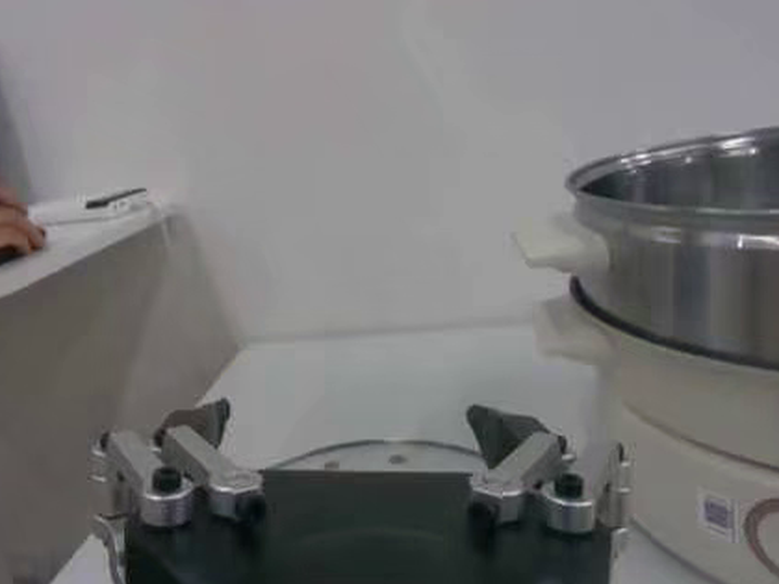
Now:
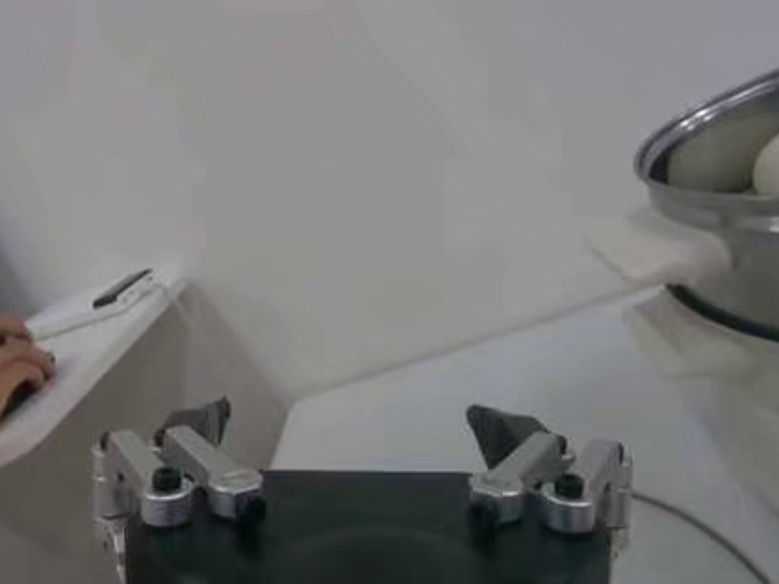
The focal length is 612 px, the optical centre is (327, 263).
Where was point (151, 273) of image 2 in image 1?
[145, 192]
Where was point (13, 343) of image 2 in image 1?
[7, 211]
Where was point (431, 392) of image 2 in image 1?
[368, 357]
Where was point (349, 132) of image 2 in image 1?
[353, 107]
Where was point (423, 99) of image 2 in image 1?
[426, 93]
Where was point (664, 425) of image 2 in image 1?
[554, 421]
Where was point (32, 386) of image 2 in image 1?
[16, 251]
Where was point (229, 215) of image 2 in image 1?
[228, 157]
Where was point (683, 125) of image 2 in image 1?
[623, 161]
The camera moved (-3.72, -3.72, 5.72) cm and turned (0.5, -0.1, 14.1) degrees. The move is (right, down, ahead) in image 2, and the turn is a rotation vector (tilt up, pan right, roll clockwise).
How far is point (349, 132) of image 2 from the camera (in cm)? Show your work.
In image 1: (353, 107)
Lens distortion: small
Corrected for the turn = (353, 107) rotated by (-0.5, 0.1, -14.1) degrees = (316, 111)
Disparity in x = 316 - 349 = -33 px
Pixels from centre = 316 - 327 = -11 px
Depth = (focal length · move right - pixels from centre · move ahead) / disparity = (612 · (-3.72) - (-11) · 5.72) / (-33) = (-2276.64 - (-62.92)) / (-33) = -2213.72 / (-33) = 67.1 cm
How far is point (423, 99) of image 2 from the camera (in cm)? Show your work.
In image 1: (426, 93)
Lens distortion: small
Corrected for the turn = (426, 93) rotated by (-0.5, 0.1, -14.1) degrees = (383, 80)
Disparity in x = 383 - 423 = -40 px
Pixels from centre = 383 - 327 = 56 px
Depth = (focal length · move right - pixels from centre · move ahead) / disparity = (612 · (-3.72) - 56 · 5.72) / (-40) = (-2276.64 - 320.32) / (-40) = -2596.96 / (-40) = 64.9 cm
